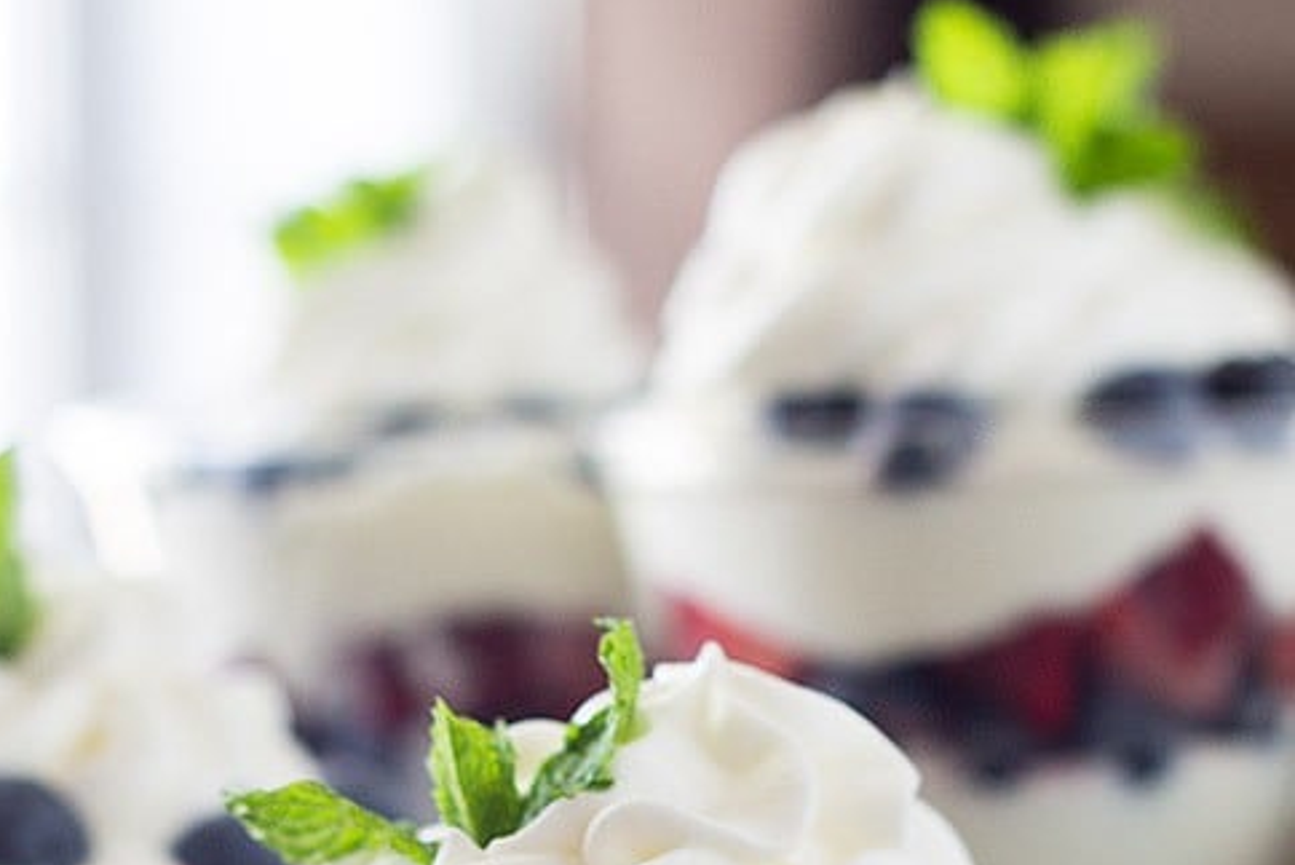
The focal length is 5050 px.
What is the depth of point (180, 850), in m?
0.519
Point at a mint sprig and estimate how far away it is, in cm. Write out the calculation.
Location: (461, 775)
Edges: (268, 844), (638, 711)
Size in the image = √((638 - 268)² + (844 - 711)²) = 393 px
Physical size ≈ 3.4 cm
Distance = focal length · physical size / size in the image = 5050 · 3.4 / 393 = 43.7 cm
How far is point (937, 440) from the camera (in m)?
0.561
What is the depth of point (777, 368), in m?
0.571
